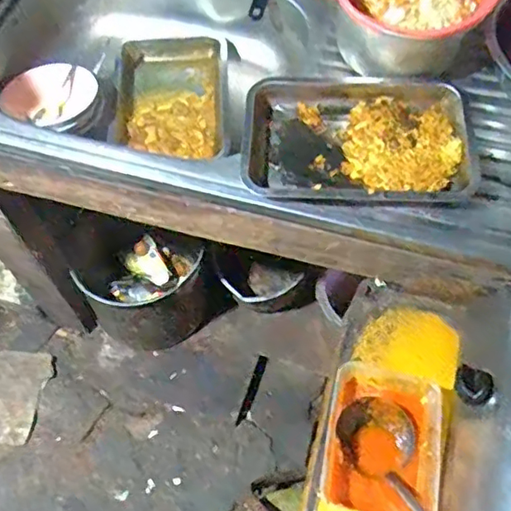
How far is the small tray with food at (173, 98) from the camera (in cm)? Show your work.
Opposite edges: (167, 38), (168, 157)
Real span ≈ 21.8 cm
Apparent span = sqrt((168 - 167)^2 + (157 - 38)^2) = 119 px
Focal length ≈ 570 px
Depth = focal length * real span / apparent span = 570 * 21.8 / 119 = 104.4 cm
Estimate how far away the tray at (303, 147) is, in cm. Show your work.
Opposite edges: (242, 150), (477, 157)
Real span ≈ 33.1 cm
Apparent span = sqrt((477 - 242)^2 + (157 - 150)^2) = 235 px
Depth = focal length * real span / apparent span = 570 * 33.1 / 235 = 80.3 cm
